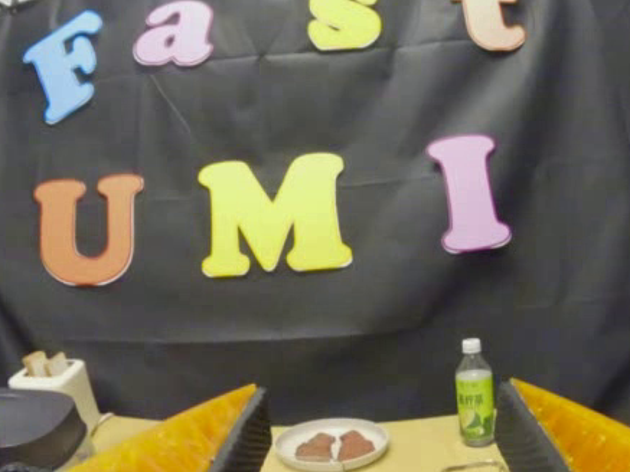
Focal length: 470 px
Query: Estimate the camera's range to pixel (x=557, y=466).
A) 24.1 cm
B) 5.1 cm
C) 8.5 cm
D) 14.3 cm
Result: C) 8.5 cm
Query: Judging from the image, how far is pixel (x=326, y=312) from pixel (x=557, y=466)?
A) 158.6 cm
B) 261.8 cm
C) 96.1 cm
D) 432.2 cm
Result: C) 96.1 cm
Query: I'm trying to tell which is farther from the camera, pixel (x=622, y=100) or pixel (x=473, y=341).
A) pixel (x=622, y=100)
B) pixel (x=473, y=341)
Result: A) pixel (x=622, y=100)
Query: How far do you reckon pixel (x=473, y=341) is from pixel (x=196, y=256)?
A) 65.4 cm
B) 45.6 cm
Result: A) 65.4 cm
Query: What's the camera's distance to pixel (x=565, y=108)?
A) 98.9 cm
B) 204.8 cm
Result: A) 98.9 cm
